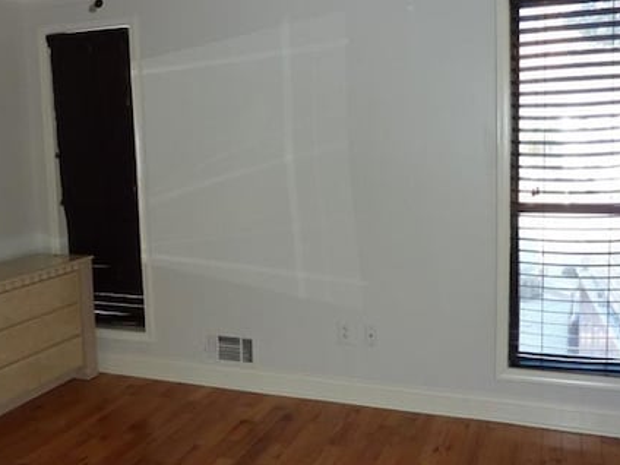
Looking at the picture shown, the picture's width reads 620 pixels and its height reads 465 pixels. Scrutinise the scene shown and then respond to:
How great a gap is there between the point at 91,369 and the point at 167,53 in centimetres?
197

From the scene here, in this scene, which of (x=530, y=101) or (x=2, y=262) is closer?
(x=530, y=101)

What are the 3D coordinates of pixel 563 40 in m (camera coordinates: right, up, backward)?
(1.16, 0.89, -3.09)

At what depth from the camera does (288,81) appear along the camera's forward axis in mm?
3499

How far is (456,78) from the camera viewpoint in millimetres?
3235

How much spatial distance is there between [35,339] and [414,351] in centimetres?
205

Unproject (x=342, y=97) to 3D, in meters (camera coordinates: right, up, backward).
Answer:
(0.17, 0.70, -3.42)

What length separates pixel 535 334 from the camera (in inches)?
132

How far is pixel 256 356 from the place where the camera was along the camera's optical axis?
3797 mm

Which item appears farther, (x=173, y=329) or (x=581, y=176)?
(x=173, y=329)

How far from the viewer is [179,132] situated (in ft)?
12.2

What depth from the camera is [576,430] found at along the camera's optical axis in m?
3.29

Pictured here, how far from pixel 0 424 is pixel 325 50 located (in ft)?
8.46

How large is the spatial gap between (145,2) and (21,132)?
1.15 metres

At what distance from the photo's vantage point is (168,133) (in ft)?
12.3

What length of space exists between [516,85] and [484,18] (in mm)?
356

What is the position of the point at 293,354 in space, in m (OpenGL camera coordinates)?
(-0.10, -0.68, -3.73)

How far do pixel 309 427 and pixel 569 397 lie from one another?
1.27m

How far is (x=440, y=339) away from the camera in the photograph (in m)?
3.45

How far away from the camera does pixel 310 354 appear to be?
12.1 ft
